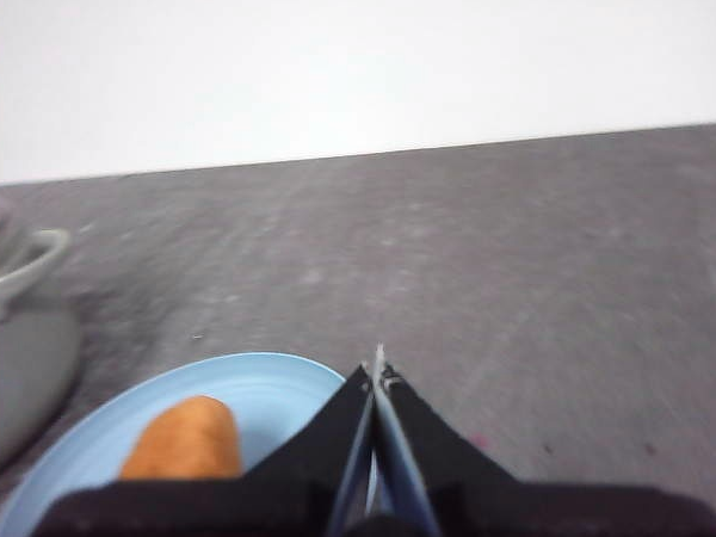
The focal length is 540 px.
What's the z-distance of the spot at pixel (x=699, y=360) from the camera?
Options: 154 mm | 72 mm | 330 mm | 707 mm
330 mm

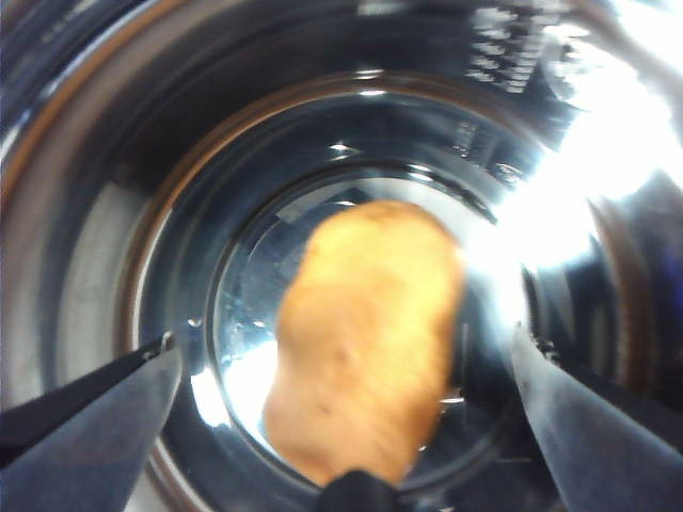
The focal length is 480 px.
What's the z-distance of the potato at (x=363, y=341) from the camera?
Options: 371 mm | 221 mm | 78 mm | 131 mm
131 mm

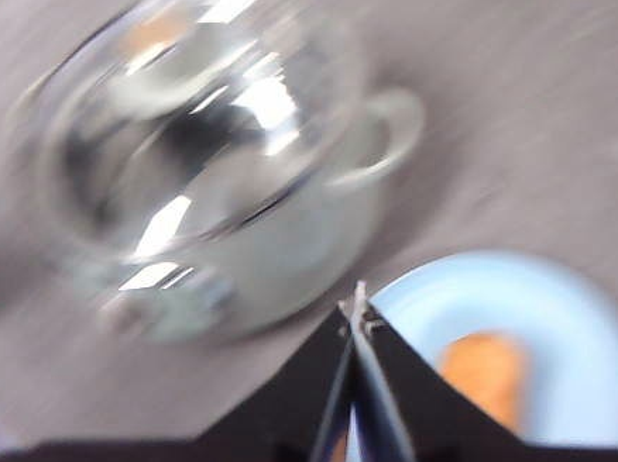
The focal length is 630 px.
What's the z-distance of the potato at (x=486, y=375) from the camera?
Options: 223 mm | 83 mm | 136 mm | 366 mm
366 mm

